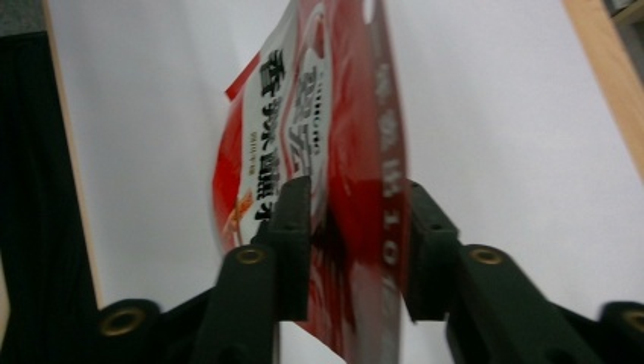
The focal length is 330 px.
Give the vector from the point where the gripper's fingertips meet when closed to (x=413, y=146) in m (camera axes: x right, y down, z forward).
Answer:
(0.074, -0.038, 0.183)

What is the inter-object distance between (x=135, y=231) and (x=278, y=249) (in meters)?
0.21

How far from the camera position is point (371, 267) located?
0.08 meters

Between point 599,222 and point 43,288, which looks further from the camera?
point 599,222

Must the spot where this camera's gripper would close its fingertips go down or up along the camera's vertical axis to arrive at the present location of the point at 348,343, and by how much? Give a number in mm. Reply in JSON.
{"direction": "down", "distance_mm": 39}

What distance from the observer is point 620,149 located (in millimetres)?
335

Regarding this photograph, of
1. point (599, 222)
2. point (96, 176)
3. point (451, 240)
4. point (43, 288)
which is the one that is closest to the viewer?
point (451, 240)

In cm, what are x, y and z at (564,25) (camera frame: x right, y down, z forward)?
(26.6, -17.2, 35.9)

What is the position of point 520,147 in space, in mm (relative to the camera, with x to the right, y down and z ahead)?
(191, -32, 315)

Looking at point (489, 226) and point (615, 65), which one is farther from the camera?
point (615, 65)

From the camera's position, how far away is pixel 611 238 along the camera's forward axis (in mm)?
310

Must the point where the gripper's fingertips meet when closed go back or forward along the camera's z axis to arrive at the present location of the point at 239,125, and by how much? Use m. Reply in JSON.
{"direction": "forward", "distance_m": 0.100}

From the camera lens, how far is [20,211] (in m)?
0.30

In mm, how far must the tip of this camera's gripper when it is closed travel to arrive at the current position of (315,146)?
22

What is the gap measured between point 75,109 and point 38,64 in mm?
169

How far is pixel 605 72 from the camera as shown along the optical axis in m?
0.38

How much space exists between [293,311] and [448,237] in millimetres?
42

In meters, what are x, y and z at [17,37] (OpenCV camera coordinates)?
(-0.357, -0.170, 0.386)

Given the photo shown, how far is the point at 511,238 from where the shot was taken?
0.29 m

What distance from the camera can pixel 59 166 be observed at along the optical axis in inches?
12.32

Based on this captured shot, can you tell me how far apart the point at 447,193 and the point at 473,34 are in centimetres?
17.3

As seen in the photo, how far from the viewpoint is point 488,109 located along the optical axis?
1.043 feet

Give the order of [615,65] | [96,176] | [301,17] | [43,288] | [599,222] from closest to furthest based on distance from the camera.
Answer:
[301,17]
[96,176]
[43,288]
[599,222]
[615,65]

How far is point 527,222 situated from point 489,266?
0.28 m

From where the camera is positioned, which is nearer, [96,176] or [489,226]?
[96,176]

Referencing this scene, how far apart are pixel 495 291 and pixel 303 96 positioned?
0.10 m

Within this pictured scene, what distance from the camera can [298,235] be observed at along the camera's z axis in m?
0.08
